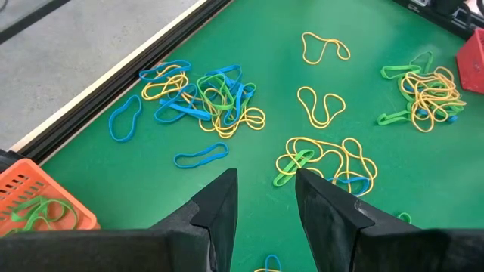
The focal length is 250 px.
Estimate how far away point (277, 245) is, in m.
0.316
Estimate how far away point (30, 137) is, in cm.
31.9
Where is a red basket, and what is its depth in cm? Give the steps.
Location: (471, 52)
Endpoints: (470, 38), (470, 90)
Span in pixels = 90 − 38 = 52 px
Actual span ≈ 10.1 cm
Distance from the camera = focal length × actual span ÷ span in pixels = 250 × 10.1 ÷ 52 = 48.6 cm
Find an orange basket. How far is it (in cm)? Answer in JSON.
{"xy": [27, 183], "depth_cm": 27.8}
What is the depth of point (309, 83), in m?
0.426
